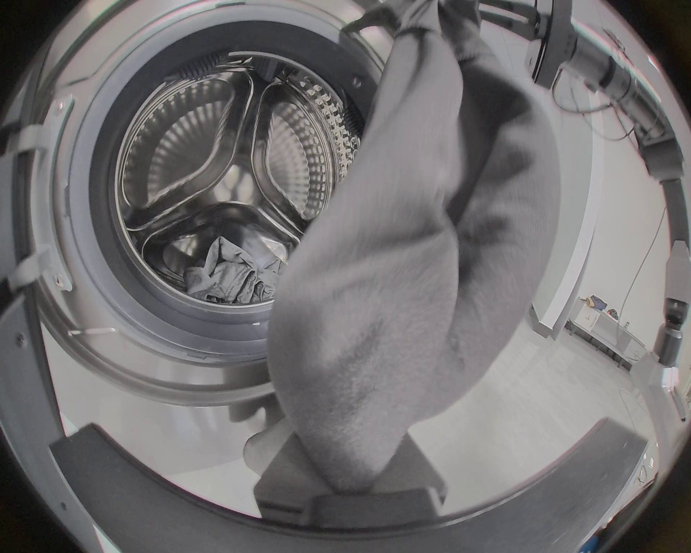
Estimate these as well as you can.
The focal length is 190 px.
Depth estimate for the drum located at 230,273, please.

26.4 centimetres

camera to the surface at 455,435 distance pls

38.4 centimetres

Looking at this photo, is the surface at 197,340 farther from the camera than the surface at 241,275? True or false?

false

Would the surface at 283,252 be more than 20 centimetres from the camera in this shot? True or false?

true

Of the two, the surface at 224,334 and the surface at 255,165, which one is farther back?

the surface at 255,165

If you measured straight from the surface at 183,302 to the drum located at 230,273 with a ruler, what would you get?

10.2 centimetres

Give the depth of the surface at 183,302 relative to the camera.

16.9 centimetres

